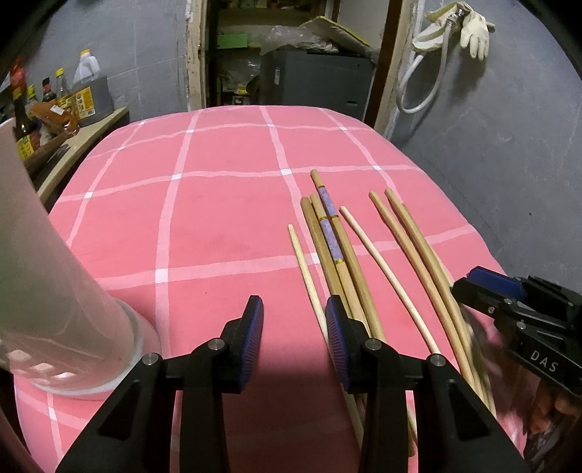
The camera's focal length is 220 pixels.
What depth would a depth sensor at the camera report for the pink checked tablecloth at (218, 218)? Use inches.
6.4
What depth would a depth sensor at the camera report for pixel (353, 387)? Use inches.
2.5
What depth would a depth sensor at the camera report for the dark cabinet at (316, 80)? Use inches.
34.2
What depth would a depth sensor at the camera report for pixel (314, 421)? Use inches.
3.4
What depth would a depth sensor at the camera report for pixel (170, 165)? Use inches.
7.6
What depth would a depth sensor at the camera report for pixel (278, 139)? Use inches.
9.8
Say the depth of pixel (327, 270). Use inches.
5.6
which one is more distant pixel (258, 152) or pixel (130, 308)
pixel (258, 152)
